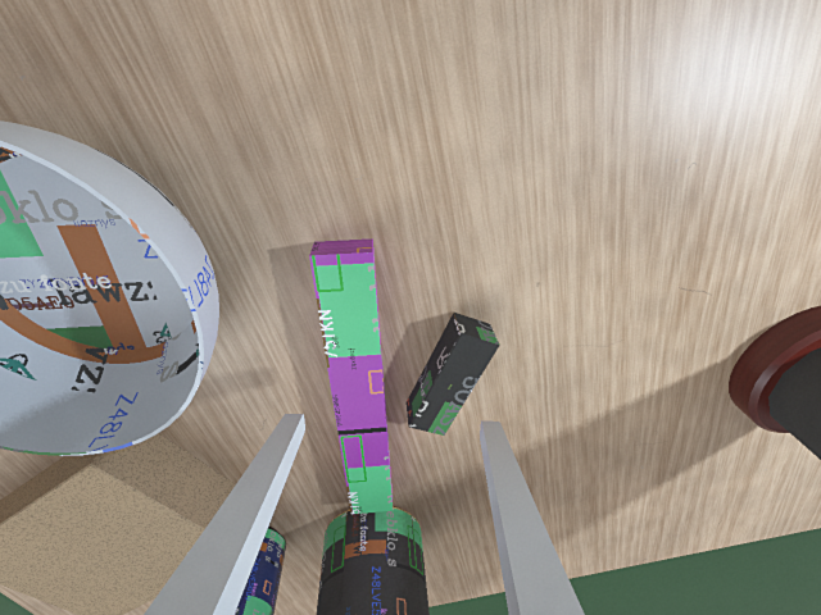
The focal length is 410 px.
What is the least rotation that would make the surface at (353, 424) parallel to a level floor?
0 degrees
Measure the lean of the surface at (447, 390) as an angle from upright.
90 degrees
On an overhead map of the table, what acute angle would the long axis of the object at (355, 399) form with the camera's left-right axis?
88 degrees
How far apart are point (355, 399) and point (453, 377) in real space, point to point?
5.6 centimeters
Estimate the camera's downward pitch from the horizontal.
60 degrees
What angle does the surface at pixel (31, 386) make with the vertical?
17 degrees
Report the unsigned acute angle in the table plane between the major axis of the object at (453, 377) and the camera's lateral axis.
68 degrees
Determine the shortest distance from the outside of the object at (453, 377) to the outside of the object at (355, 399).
1.3 centimeters
